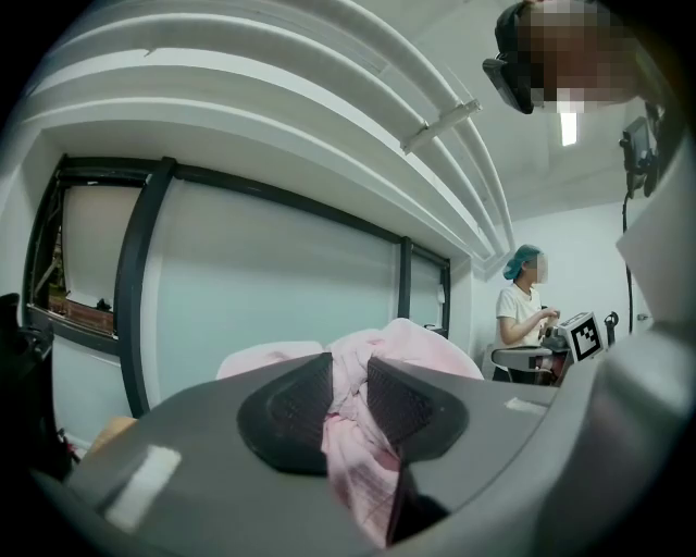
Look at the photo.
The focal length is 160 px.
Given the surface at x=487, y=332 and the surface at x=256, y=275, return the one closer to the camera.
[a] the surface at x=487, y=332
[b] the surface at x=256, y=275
b
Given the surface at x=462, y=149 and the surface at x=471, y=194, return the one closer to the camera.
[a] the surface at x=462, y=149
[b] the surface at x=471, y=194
b
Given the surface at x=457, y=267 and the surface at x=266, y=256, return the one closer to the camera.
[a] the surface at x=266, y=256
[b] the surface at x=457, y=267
a
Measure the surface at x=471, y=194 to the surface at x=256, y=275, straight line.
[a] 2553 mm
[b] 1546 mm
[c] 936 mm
b
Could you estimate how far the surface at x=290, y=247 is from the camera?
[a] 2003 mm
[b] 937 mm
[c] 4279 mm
b
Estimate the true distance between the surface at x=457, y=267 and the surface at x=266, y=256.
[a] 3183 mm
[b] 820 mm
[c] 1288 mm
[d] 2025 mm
d
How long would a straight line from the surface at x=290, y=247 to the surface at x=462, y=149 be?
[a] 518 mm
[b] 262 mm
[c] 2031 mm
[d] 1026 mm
c
